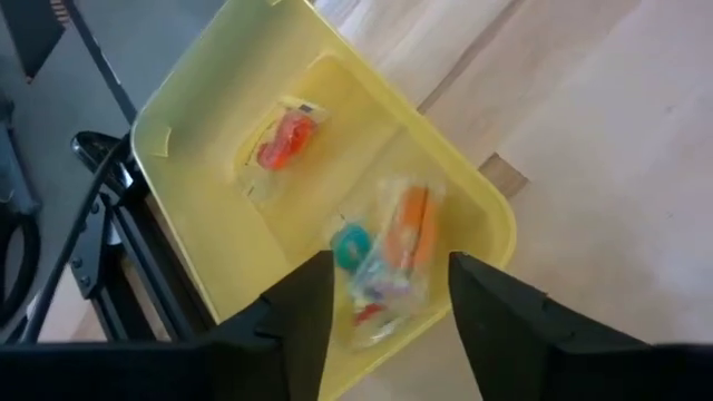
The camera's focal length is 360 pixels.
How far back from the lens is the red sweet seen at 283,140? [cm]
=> 22.3 cm
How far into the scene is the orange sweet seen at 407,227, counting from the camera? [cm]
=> 17.4 cm
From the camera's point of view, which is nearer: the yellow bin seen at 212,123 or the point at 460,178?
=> The point at 460,178
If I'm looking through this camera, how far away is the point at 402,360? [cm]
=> 18.7 cm
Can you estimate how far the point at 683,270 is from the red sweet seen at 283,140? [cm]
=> 20.5 cm
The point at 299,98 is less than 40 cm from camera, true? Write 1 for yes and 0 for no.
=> 1
